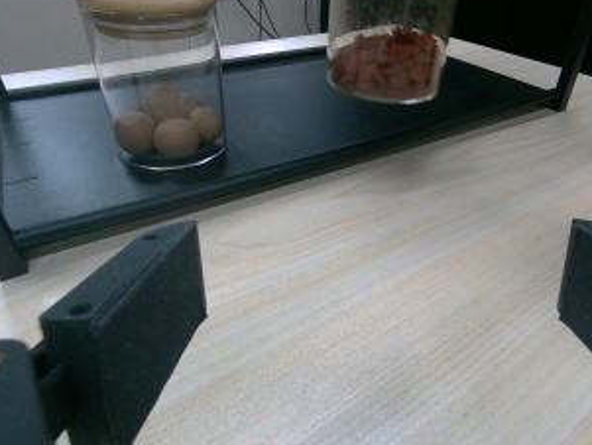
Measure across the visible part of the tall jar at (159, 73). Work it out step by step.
Physical size: about 5.9 cm
Endpoints: (99, 76), (221, 70)
Apparent size = sqrt((221 - 99)^2 + (76 - 70)^2) = 122 px
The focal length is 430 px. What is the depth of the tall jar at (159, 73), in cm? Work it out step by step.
Distance = focal length * physical size / apparent size = 430 * 5.9 / 122 = 20.8 cm
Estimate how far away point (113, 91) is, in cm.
21.5
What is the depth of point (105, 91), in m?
0.220
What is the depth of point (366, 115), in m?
0.314
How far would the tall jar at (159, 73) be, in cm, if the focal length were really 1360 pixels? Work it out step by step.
Distance = focal length * physical size / apparent size = 1360 * 5.9 / 122 = 65.8 cm
